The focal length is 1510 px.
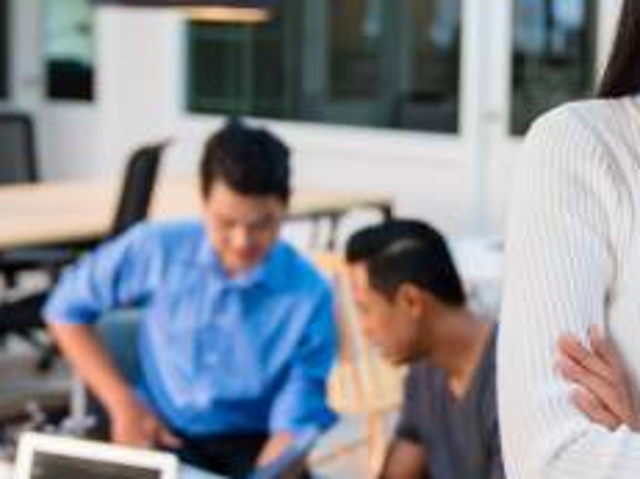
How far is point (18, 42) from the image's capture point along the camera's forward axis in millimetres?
11009

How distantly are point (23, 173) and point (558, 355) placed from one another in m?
6.30

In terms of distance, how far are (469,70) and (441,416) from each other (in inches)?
230

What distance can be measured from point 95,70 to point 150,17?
771 mm

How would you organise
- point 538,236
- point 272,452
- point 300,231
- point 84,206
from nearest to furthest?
point 538,236
point 272,452
point 84,206
point 300,231

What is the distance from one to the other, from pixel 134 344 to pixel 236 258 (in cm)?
46

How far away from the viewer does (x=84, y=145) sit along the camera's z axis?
10.8 meters

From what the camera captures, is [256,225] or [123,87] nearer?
[256,225]

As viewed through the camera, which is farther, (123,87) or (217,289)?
(123,87)

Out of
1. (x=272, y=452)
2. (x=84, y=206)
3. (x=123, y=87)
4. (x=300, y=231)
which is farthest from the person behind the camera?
(x=123, y=87)

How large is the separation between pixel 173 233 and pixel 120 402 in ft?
1.44

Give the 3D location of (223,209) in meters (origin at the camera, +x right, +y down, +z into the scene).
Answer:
(-0.21, -0.07, 3.31)

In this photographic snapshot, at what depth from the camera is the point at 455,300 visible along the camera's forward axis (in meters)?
2.59

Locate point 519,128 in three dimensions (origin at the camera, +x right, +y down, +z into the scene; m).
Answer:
(1.09, -0.60, 8.21)

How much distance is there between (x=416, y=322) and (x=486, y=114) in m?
5.84

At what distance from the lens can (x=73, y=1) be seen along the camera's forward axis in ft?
36.1

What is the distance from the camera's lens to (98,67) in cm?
1042

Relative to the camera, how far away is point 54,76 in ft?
36.1

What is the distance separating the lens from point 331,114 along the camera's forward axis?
9250 mm

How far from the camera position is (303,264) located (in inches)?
134

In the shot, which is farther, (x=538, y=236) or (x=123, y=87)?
(x=123, y=87)

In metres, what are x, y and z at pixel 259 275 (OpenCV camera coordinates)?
(-0.13, 0.08, 3.34)

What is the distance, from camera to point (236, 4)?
5262 mm
